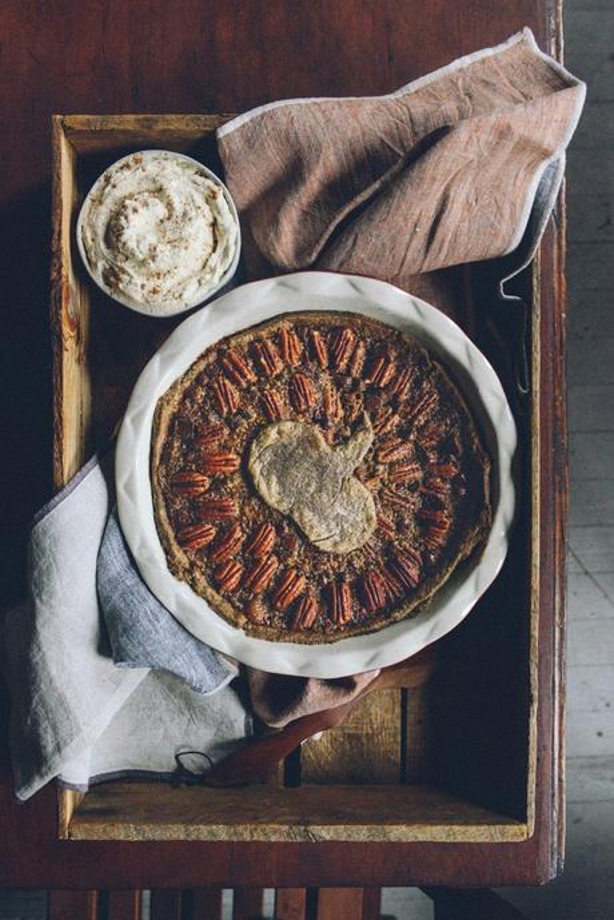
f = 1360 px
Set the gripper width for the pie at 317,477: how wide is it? Roughly 24.1 cm
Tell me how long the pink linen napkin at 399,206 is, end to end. Roughly 51.1 cm
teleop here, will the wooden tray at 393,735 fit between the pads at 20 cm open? No
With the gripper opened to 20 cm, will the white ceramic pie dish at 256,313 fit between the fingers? No
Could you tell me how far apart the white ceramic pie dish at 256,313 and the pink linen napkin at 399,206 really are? Roughly 12.4 cm
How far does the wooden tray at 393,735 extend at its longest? Roughly 58.4 cm
